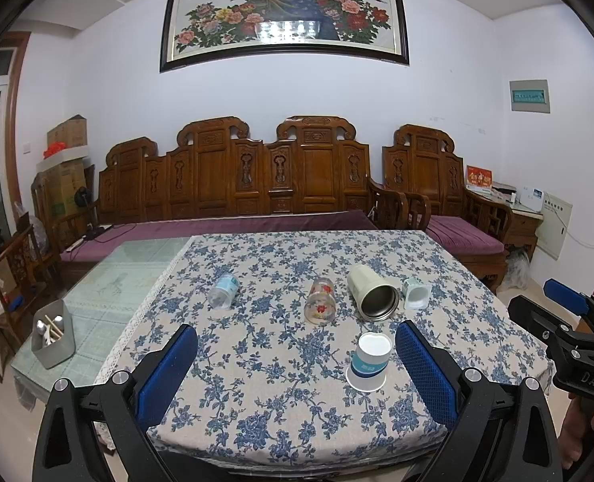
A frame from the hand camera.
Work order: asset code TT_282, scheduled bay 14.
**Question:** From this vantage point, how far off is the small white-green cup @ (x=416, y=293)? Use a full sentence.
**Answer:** Along the camera's viewing axis, the small white-green cup @ (x=416, y=293) is 51 centimetres out.

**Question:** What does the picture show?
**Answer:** A room with a table under a blue floral cloth holding several containers, carved wooden seating behind it, and dark gripper arms with blue pads in front.

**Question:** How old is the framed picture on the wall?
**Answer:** I can't tell its age from the photo.

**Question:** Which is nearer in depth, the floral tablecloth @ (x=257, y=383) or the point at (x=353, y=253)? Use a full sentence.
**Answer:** Of the floral tablecloth @ (x=257, y=383) and the point at (x=353, y=253), the lower depth value goes to the floral tablecloth @ (x=257, y=383).

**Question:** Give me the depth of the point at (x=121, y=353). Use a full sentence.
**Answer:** From the viewpoint of this photo, the point at (x=121, y=353) is 37 centimetres away.

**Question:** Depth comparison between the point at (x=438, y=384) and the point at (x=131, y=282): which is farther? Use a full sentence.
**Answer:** Of the point at (x=438, y=384) and the point at (x=131, y=282), the more remote from the camera is the point at (x=131, y=282).

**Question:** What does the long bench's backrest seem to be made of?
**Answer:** It seems to be made of carved wood.

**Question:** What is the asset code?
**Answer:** The asset code is TT_282.

